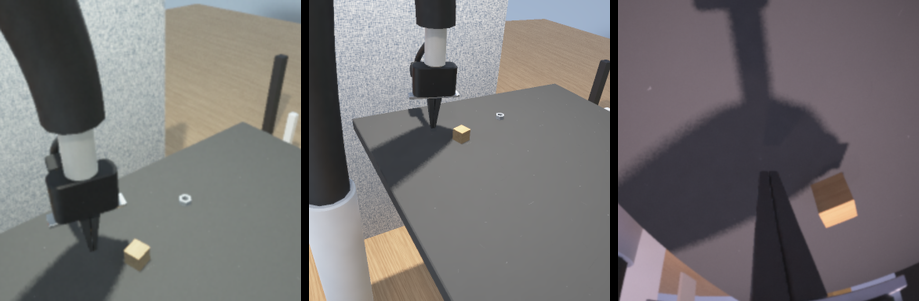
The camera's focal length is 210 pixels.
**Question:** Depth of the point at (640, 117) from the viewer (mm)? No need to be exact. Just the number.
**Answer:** 109

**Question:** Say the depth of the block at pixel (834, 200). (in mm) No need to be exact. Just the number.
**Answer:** 147

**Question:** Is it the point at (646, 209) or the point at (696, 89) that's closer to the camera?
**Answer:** point at (696, 89)

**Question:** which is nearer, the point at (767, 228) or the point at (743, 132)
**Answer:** point at (767, 228)

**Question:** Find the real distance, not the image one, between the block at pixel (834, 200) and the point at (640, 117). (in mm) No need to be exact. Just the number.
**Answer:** 140

